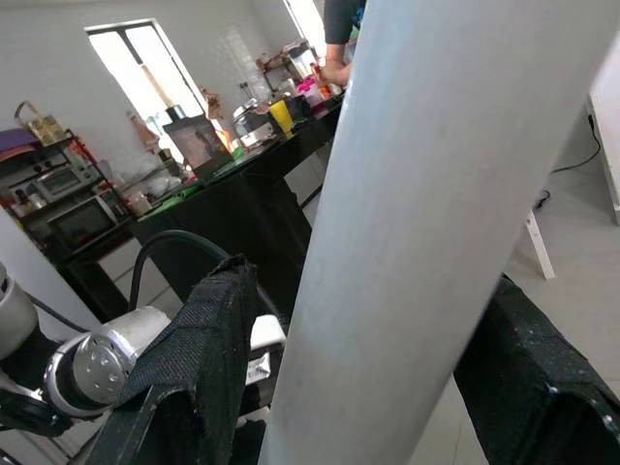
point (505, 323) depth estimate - 0.071 metres.
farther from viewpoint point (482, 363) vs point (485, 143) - Point (482, 363).
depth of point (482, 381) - 0.076 metres.
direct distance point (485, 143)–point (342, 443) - 0.060 metres.
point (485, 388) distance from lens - 0.075 metres.
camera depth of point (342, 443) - 0.076 metres.
